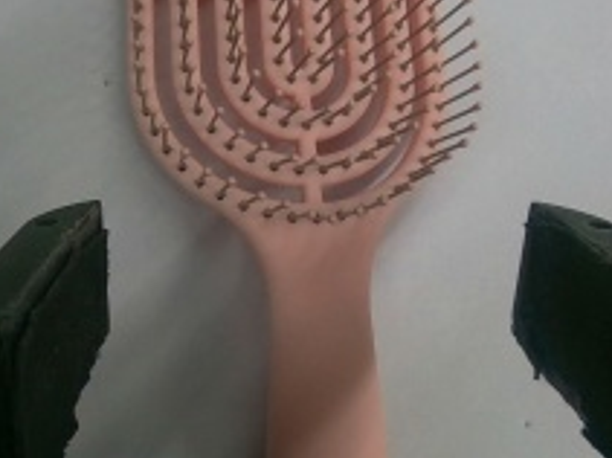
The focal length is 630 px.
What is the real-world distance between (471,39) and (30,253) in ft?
0.404

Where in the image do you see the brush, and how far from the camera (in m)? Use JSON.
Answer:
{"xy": [317, 146], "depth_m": 0.134}

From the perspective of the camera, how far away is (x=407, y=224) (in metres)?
0.155

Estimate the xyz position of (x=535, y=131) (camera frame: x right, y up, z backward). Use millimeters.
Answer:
(57, 25, -163)

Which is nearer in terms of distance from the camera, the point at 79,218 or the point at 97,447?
the point at 79,218

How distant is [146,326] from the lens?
14.1cm

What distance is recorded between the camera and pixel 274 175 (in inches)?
5.04

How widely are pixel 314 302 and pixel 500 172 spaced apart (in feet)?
0.214

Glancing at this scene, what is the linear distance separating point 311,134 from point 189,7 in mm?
39

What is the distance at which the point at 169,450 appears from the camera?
141 millimetres

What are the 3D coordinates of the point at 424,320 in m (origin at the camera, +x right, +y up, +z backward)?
(0.028, -0.022, -0.154)

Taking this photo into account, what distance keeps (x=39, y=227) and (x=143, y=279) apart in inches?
2.15

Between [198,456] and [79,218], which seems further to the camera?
[198,456]

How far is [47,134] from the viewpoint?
138mm

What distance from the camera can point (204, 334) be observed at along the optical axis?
14.3cm

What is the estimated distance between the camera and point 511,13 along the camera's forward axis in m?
0.163

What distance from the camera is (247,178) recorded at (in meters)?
0.129
